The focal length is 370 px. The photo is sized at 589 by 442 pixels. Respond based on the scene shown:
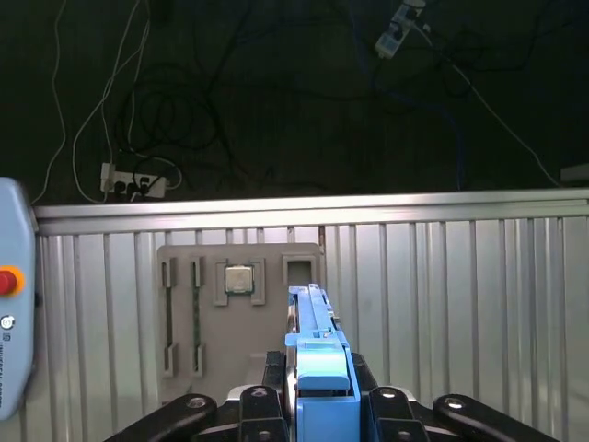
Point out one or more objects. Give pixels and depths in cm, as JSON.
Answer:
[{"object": "disk", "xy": [311, 317], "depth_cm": 18.0}, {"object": "grey tray", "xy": [275, 254], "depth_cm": 46.7}, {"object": "processor chip", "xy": [240, 277], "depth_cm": 45.3}]

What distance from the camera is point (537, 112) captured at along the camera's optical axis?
132.6cm

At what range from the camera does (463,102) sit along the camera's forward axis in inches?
51.87

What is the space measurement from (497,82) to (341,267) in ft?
4.03

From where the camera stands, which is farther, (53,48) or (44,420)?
(53,48)

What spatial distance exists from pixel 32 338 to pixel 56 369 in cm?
6.0

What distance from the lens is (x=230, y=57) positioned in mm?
1295

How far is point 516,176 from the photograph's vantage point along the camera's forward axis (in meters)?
1.33

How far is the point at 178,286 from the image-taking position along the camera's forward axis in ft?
1.51

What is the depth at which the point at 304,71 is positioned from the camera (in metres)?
1.30

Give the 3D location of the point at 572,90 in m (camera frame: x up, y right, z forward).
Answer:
(0.498, 1.027, 1.328)

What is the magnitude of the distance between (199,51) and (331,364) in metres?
1.40

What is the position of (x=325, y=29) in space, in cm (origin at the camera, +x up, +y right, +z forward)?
(70.3, 11.0, 129.2)

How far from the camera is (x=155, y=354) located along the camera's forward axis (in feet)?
1.55

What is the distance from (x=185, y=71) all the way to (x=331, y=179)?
65.2 centimetres

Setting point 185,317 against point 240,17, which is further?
point 240,17

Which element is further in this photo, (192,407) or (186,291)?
(186,291)

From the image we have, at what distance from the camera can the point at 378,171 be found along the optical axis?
1315 millimetres
